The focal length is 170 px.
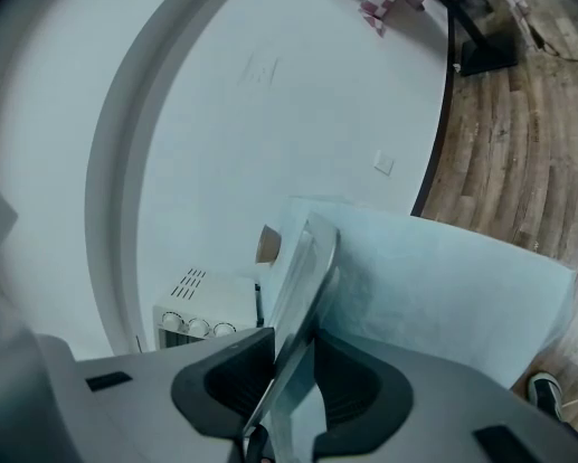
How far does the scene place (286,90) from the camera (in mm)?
536

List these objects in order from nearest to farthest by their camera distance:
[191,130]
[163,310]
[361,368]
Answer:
[361,368] → [163,310] → [191,130]

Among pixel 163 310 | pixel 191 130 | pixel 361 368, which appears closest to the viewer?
pixel 361 368

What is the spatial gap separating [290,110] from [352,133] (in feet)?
0.79

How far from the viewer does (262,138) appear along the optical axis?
54.5 centimetres

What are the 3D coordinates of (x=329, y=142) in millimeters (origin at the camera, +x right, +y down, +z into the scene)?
(138, -317, 561)

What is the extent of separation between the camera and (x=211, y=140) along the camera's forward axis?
1.742 feet

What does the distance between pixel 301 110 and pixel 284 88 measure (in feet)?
0.35

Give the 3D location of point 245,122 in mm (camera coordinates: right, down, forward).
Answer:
(-153, -380, 537)

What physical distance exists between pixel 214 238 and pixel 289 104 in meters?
0.54

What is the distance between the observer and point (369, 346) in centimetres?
7.1

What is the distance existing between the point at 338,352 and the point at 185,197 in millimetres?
624

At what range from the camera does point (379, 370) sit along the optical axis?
0.05 m

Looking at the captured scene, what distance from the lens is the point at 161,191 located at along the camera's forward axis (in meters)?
0.52

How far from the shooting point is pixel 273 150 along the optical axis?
553 mm

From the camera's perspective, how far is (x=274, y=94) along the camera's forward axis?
1.748 feet

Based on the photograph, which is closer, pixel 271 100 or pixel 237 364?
pixel 237 364

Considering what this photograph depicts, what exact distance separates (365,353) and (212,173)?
1.998ft

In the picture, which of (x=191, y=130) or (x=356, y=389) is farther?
(x=191, y=130)

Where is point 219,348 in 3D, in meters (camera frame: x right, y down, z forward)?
(-0.034, 0.055, 0.067)

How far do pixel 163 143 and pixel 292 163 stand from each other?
0.47m

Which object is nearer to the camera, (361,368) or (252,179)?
(361,368)

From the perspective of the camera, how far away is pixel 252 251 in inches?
22.63
